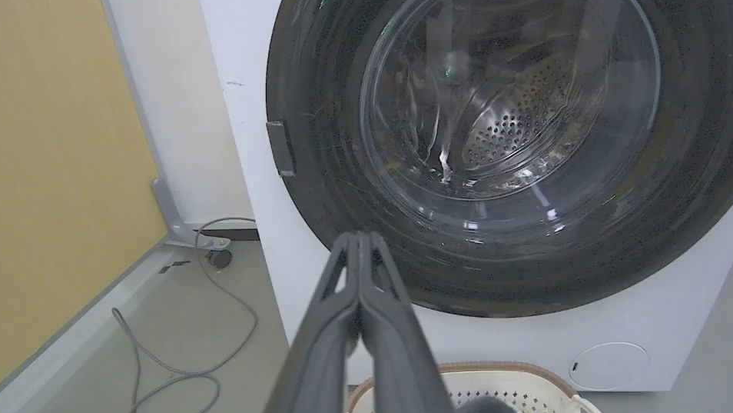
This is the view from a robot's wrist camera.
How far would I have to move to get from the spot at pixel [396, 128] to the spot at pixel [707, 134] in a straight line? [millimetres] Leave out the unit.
321
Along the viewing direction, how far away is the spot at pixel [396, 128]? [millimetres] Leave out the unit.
470
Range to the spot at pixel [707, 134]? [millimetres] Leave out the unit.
359
